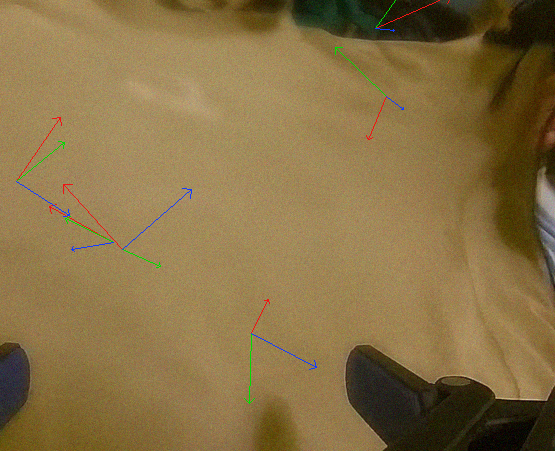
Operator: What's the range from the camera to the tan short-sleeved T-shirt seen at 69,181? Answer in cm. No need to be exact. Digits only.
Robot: 22
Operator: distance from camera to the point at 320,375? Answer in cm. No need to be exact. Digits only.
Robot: 20
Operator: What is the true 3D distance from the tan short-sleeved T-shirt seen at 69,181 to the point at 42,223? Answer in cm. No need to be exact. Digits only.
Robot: 3
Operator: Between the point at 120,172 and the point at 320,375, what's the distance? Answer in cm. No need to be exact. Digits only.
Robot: 13
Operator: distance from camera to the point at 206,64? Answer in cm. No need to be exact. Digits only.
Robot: 35
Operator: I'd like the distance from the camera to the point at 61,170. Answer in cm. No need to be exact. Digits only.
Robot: 22
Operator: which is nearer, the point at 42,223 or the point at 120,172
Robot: point at 42,223
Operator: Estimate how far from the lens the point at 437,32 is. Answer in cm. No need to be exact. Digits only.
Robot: 163
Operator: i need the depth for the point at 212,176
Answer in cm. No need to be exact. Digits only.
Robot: 27
